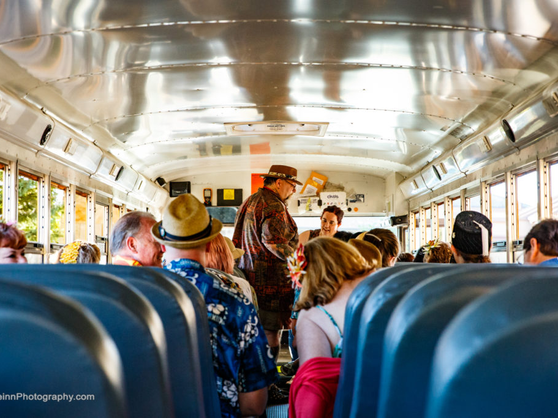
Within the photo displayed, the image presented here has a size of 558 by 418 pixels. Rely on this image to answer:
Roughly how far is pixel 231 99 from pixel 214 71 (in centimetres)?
97

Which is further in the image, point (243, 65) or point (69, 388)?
point (243, 65)

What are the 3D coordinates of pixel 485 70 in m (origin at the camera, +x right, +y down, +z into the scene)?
(1.73, -1.16, 5.04)

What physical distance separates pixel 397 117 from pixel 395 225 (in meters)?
4.97

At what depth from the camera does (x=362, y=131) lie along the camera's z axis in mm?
7941

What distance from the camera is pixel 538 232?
3.60 meters

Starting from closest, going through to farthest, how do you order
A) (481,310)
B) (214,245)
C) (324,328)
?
(481,310) < (324,328) < (214,245)

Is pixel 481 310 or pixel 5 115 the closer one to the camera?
pixel 481 310

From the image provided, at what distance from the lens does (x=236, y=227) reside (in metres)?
4.81

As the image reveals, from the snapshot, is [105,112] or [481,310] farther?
[105,112]

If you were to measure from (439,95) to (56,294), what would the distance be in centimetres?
555

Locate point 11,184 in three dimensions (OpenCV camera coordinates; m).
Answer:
(-2.65, -0.24, 5.91)

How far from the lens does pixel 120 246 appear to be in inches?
124

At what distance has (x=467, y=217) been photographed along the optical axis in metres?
3.75

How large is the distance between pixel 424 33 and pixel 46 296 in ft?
13.0

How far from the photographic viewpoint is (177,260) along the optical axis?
2333 millimetres

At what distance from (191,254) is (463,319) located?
1683 millimetres

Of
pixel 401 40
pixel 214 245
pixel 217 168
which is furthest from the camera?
pixel 217 168

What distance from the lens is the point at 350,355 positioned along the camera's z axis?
1.51 meters

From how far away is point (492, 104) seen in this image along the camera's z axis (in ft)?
19.8

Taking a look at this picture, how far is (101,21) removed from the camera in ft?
13.1

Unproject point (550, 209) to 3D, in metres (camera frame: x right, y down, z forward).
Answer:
(2.71, 0.00, 6.00)

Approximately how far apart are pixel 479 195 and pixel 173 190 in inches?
239
